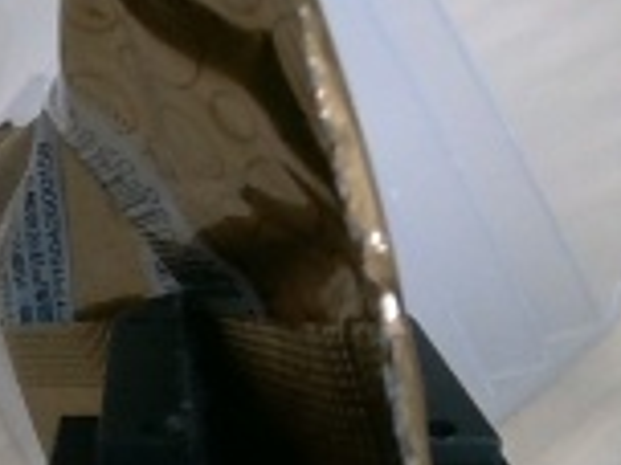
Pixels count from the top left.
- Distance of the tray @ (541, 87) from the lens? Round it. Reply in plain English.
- I'd say 12 in.
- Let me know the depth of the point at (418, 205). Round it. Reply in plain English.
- Depth: 13 in.
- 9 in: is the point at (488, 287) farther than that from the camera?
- Yes
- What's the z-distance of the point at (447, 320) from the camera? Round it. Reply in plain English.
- Maybe 13 in.
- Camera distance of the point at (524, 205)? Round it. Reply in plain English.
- It's 13 in away.
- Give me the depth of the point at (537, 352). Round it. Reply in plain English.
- Depth: 14 in.
